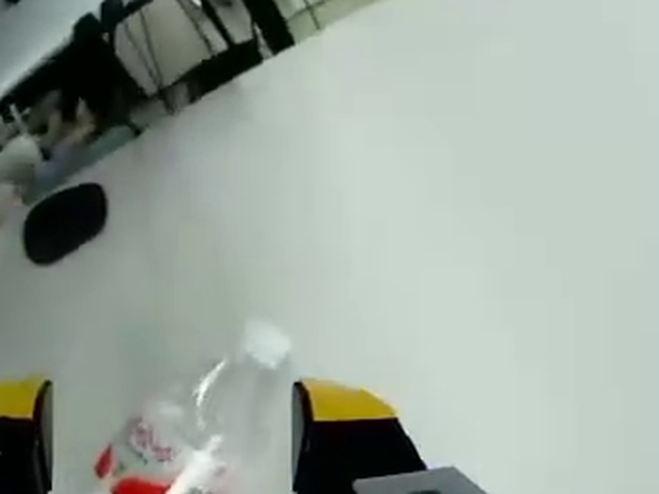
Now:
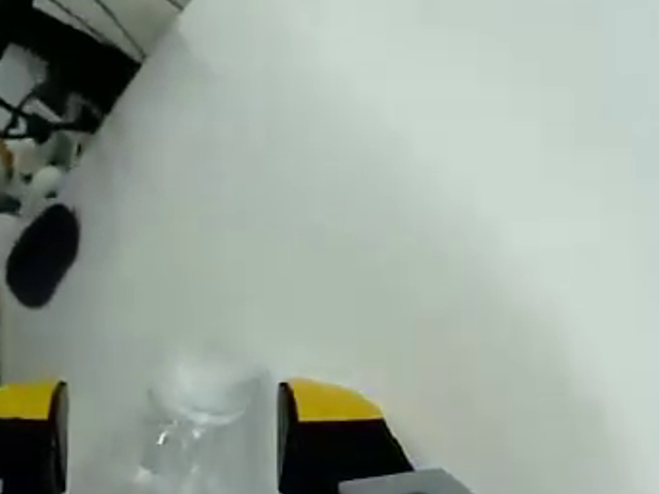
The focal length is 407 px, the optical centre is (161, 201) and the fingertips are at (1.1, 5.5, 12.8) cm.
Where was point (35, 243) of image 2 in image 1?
[60, 208]
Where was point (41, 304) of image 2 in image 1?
[49, 263]
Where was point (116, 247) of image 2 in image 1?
[140, 235]
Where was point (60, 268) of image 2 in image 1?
[81, 238]
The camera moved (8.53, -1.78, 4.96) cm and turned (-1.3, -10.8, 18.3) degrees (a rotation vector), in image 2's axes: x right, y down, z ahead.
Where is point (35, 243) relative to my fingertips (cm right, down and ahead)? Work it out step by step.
In image 1: (60, 208)
Lens distortion: small
Without the rotation = (60, 208) rotated by (1.3, 10.8, -18.3) degrees = (143, 217)
Disparity in x = 143 − 35 = 108 px
Pixels from centre = 143 − 161 = -18 px
Depth = (focal length × move right − pixels from centre × move ahead) ÷ disparity = (407 × 8.53 − (-18) × 4.96) ÷ 108 = (3471.71 − (-89.28)) ÷ 108 = 3560.99 ÷ 108 = 33.0 cm
Right of the camera ≈ -10.6 cm
Down from the camera ≈ 3.5 cm
Offset = (right, down, depth) − fingertips = (-10.6, 3.5, 33.0) − (1.1, 5.5, 12.8) = (-11.7, -2.0, 20.2) cm
If I closed now, would that point be between the fingertips? no
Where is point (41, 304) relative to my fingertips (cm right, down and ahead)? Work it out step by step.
In image 1: (49, 263)
Lens distortion: small
Without the rotation = (49, 263) rotated by (1.3, 10.8, -18.3) degrees = (150, 271)
Disparity in x = 150 − 41 = 109 px
Pixels from centre = 150 − 161 = -11 px
Depth = (focal length × move right − pixels from centre × move ahead) ÷ disparity = (407 × 8.53 − (-11) × 4.96) ÷ 109 = (3471.71 − (-54.56)) ÷ 109 = 3526.27 ÷ 109 = 32.4 cm
Right of the camera ≈ -10.1 cm
Down from the camera ≈ 8.7 cm
Offset = (right, down, depth) − fingertips = (-10.1, 8.7, 32.4) − (1.1, 5.5, 12.8) = (-11.2, 3.2, 19.6) cm
If I closed now, would that point be between the fingertips? no
